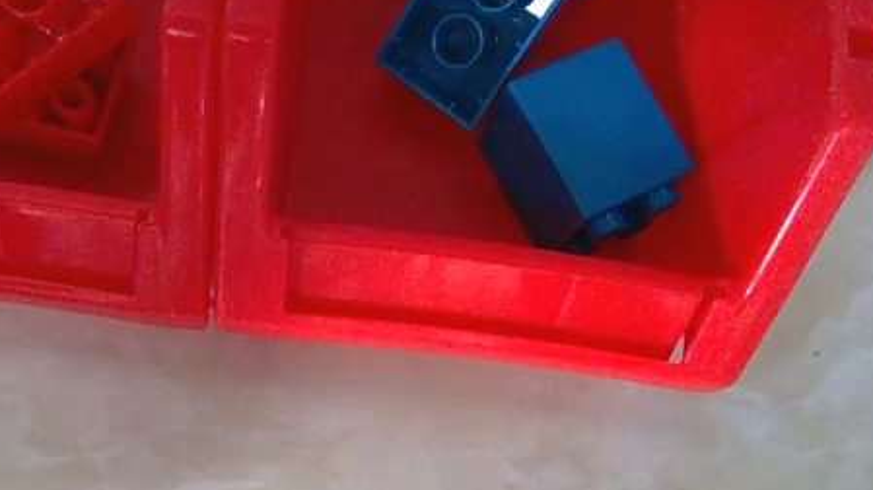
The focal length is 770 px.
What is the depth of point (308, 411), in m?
0.197
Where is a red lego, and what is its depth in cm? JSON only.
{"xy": [6, 8], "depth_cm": 16.4}
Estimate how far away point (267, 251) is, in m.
0.156
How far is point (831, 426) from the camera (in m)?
0.207
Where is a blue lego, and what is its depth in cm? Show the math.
Position in the image: (586, 154)
Edges: (541, 70), (630, 234)
Size in pixels = sqrt((630 - 541)^2 + (234 - 70)^2) = 187 px
Real size: about 4.5 cm
Depth = focal length * real size / size in pixels = 770 * 4.5 / 187 = 18.5 cm
